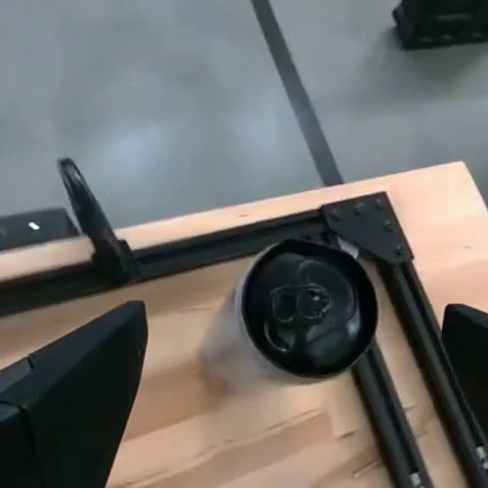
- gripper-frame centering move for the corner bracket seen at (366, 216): 7.0 centimetres right, 4.6 centimetres down
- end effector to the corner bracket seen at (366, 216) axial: 24.0 centimetres
